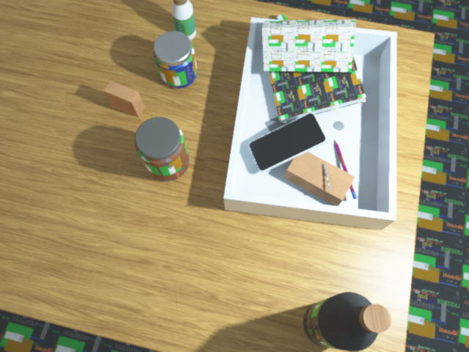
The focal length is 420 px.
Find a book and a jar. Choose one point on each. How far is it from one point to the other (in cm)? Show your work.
Book: pixel (314, 92), depth: about 84.7 cm
Jar: pixel (175, 59), depth: about 82.0 cm
Gap across the image: about 28.3 cm
Depth gap = 84.7 - 82.0 = 2.7 cm
Total distance = sqrt(gap across the image^2 + depth gap^2) = sqrt(28.3^2 + 2.7^2) = 28.4 cm
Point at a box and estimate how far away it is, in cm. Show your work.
Position in the image: (308, 45)
Edges: (262, 45), (353, 45)
Size in pixels = 353 - 262 = 91 px
Physical size: about 17.1 cm
Depth = focal length * physical size / size in pixels = 420 * 17.1 / 91 = 78.9 cm
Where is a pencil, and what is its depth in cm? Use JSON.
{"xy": [344, 168], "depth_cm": 81.9}
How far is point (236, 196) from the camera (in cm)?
74.3
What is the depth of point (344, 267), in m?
0.772
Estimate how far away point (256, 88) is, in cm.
90.4
